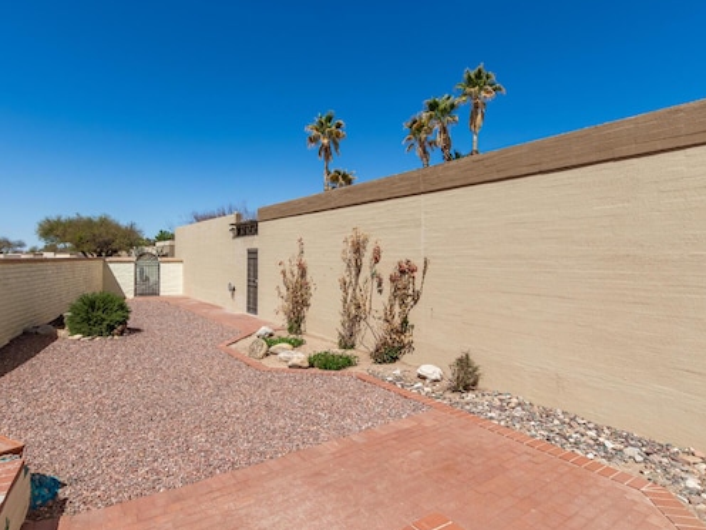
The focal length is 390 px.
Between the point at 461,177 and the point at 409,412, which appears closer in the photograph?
the point at 409,412

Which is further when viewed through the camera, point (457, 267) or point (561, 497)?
point (457, 267)

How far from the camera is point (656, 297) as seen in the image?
173 inches

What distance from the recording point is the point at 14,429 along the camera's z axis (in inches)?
173

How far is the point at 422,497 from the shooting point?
11.0 feet

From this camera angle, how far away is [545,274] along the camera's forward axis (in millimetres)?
5339

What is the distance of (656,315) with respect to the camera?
4.39 m

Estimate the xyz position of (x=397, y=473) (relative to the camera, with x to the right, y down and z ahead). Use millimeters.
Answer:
(401, 1925, 3718)

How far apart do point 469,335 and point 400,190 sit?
3019mm

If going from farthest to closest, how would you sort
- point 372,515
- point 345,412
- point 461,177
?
point 461,177
point 345,412
point 372,515

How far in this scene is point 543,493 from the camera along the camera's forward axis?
11.4ft

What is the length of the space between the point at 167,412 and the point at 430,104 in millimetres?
19246

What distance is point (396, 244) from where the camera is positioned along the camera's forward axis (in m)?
7.76

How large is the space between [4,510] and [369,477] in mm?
2661

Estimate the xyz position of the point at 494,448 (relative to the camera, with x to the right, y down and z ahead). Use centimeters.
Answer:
(148, 193, 431)

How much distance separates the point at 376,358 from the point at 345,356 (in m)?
0.63

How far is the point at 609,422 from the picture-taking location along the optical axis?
4782 mm

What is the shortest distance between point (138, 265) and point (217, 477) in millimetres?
22205

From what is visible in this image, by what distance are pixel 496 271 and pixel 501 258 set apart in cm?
21

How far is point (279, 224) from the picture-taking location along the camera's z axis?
1215cm

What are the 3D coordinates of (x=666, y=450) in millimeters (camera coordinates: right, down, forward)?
(3167, 1876, 4236)

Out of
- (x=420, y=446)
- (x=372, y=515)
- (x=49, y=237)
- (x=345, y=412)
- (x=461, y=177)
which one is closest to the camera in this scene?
(x=372, y=515)

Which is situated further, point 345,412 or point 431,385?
point 431,385
